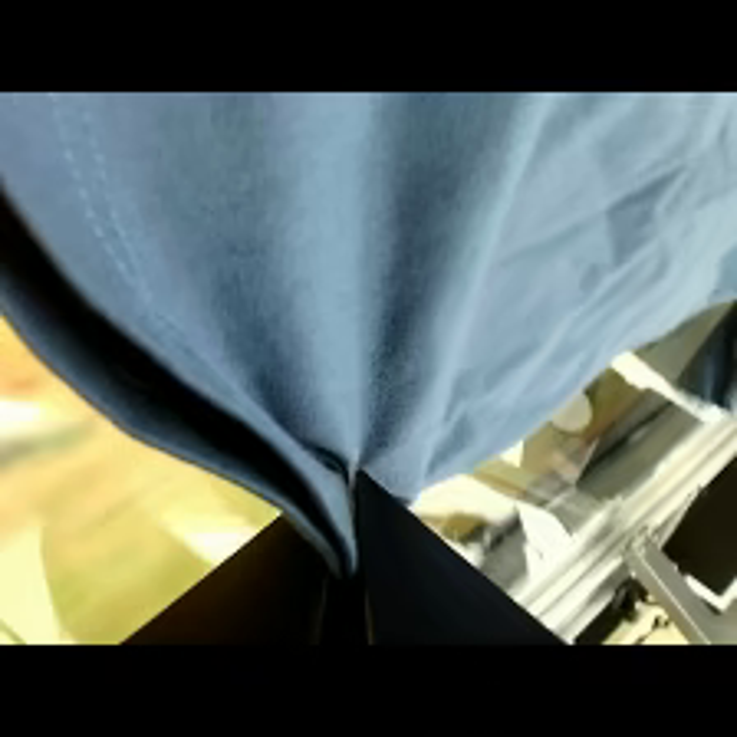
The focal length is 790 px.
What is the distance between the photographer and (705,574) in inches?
30.16

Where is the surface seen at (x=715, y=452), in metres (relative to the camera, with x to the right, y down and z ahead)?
(0.348, 0.067, 0.740)

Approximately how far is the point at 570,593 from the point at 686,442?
5.96 inches

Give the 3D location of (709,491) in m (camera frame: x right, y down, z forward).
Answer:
(0.344, 0.104, 0.743)

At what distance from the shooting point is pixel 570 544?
0.550 m

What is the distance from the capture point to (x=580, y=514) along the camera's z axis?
0.530m

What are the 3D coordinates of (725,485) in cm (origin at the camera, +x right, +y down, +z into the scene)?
(35.5, 9.7, 73.4)

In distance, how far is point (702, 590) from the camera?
30.39 inches

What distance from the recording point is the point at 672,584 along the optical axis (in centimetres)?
61.7

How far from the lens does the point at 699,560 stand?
0.767m

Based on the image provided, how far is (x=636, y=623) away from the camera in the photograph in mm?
771

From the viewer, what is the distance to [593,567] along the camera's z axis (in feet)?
2.051

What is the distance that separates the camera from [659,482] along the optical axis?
67.9cm
